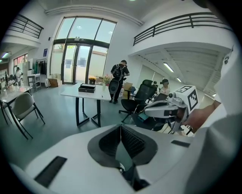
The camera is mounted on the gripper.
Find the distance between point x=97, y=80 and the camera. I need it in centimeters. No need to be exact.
285 cm
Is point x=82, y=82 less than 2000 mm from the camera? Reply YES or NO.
NO
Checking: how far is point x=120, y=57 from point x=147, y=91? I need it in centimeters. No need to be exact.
285 cm
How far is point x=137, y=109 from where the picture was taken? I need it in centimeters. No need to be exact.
121 cm
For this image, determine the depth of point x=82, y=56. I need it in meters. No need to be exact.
2.49 m
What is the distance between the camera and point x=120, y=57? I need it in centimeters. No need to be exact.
303 cm
